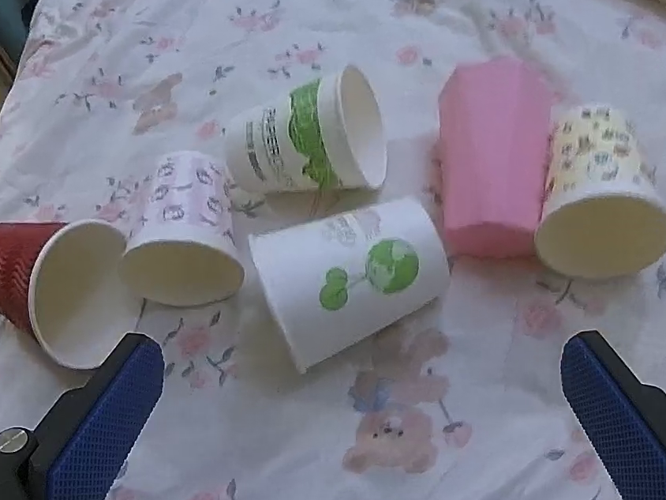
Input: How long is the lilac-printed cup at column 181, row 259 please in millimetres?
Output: 89
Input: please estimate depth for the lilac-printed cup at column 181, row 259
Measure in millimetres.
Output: 241
